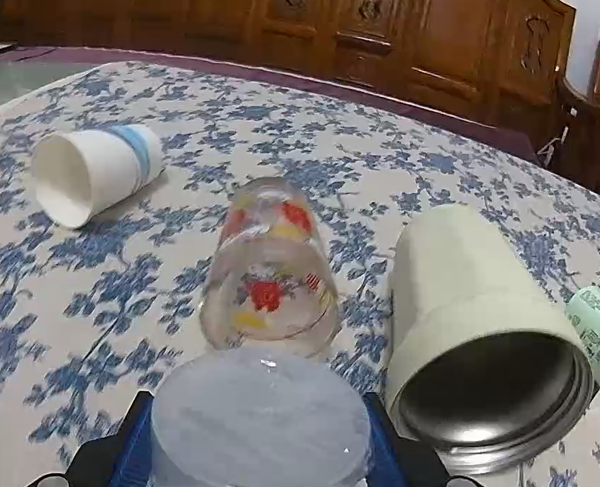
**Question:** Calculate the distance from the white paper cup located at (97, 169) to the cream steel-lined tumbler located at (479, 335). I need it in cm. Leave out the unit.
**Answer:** 24.0

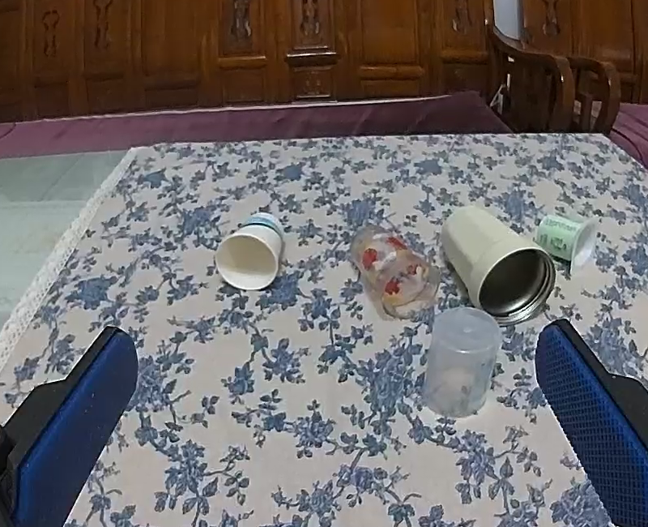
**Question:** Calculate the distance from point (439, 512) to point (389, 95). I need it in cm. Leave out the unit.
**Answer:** 137.9

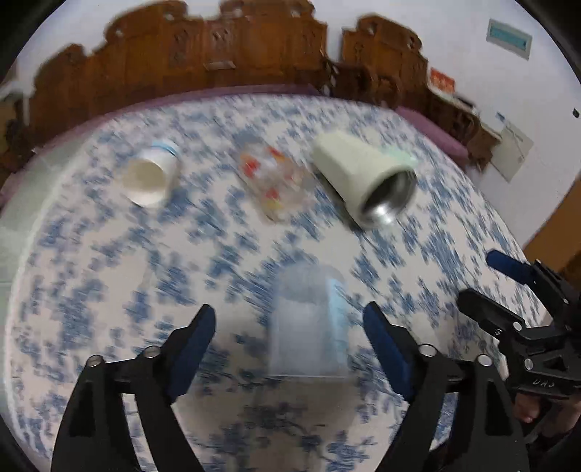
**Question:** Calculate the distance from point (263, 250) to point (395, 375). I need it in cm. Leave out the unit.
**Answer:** 17.6

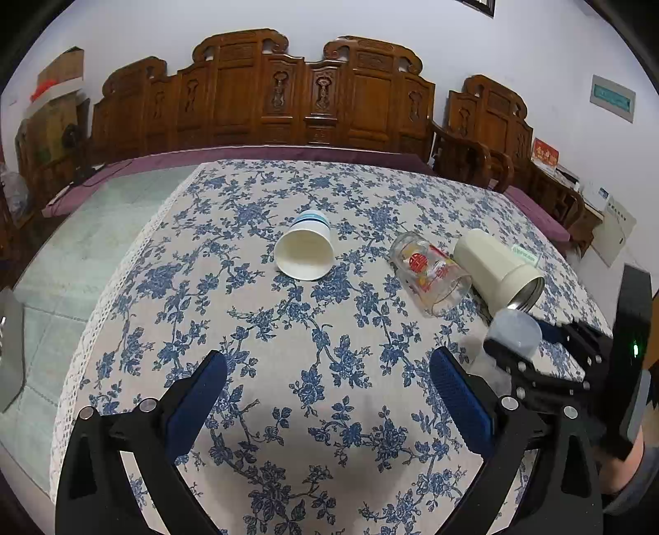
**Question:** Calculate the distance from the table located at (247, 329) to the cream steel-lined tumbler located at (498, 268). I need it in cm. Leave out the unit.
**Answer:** 30.9

